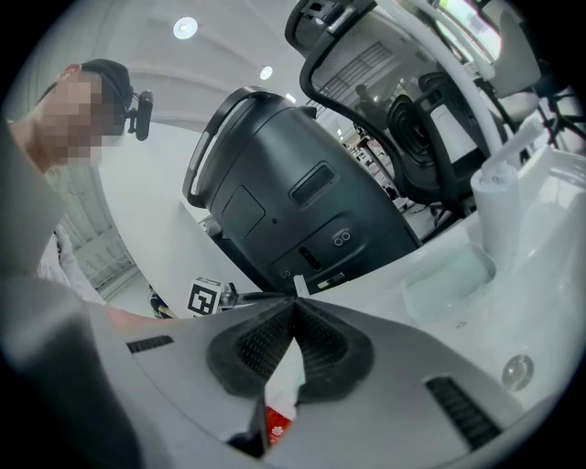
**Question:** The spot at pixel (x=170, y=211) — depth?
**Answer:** Looks like 0.382 m.

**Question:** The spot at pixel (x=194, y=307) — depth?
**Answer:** Looks like 0.202 m.

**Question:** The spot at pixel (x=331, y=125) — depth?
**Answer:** Looks like 4.220 m.

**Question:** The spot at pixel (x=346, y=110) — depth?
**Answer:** Looks like 0.350 m.

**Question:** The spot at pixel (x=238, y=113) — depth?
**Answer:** Looks like 0.305 m.

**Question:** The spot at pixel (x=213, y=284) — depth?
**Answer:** Looks like 0.241 m.

